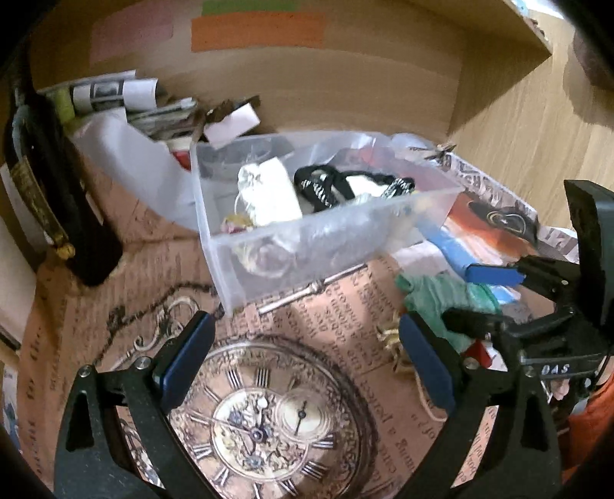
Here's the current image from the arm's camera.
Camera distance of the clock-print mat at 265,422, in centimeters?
roughly 11.2 centimeters
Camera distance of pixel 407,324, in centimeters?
roughly 9.9 centimeters
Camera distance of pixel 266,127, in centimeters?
roughly 35.1 centimeters
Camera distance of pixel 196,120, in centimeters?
roughly 23.8 centimeters
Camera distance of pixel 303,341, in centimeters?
roughly 16.0 centimeters
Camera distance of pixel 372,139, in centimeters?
roughly 30.8 centimeters
